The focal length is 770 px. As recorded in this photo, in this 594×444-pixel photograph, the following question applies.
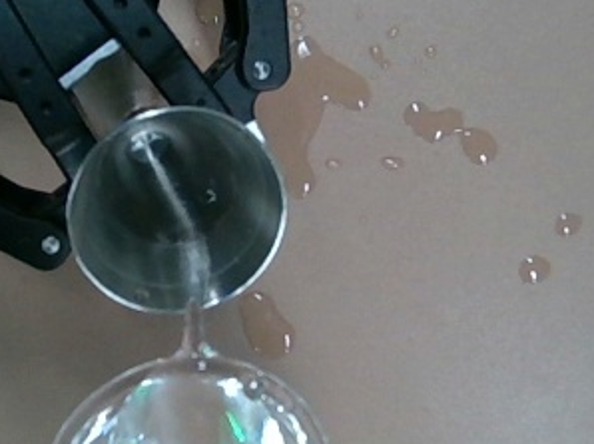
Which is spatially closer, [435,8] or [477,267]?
[435,8]

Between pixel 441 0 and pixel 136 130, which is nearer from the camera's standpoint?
pixel 136 130

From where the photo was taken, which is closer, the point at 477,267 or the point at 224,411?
the point at 224,411

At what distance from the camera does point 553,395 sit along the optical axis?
0.337 metres

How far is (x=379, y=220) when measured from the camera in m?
0.302

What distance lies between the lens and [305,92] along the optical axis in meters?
0.283

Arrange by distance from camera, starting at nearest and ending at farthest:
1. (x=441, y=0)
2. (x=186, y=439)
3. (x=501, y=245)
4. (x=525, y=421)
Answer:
(x=186, y=439)
(x=441, y=0)
(x=501, y=245)
(x=525, y=421)

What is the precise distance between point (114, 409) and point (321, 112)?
0.162 meters

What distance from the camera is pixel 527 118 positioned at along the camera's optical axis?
0.296 metres

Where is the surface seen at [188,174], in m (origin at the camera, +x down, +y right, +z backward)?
(-0.010, -0.023, -0.160)

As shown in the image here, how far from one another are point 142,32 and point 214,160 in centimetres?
3.0

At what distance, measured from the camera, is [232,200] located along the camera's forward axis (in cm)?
16.1

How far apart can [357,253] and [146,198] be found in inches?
6.14

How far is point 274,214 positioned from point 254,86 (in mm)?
32

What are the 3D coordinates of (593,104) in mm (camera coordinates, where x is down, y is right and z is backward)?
(-44, 111, -298)

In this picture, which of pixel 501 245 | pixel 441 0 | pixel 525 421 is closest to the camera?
pixel 441 0

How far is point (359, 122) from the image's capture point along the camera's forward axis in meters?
0.289

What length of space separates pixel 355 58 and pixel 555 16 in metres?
0.074

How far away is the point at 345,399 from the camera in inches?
12.83

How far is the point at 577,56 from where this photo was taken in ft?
0.954

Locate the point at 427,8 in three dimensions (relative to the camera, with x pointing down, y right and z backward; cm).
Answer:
(-7.6, 4.6, -27.9)

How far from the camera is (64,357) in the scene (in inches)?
11.99

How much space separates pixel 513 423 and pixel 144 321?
0.545ft
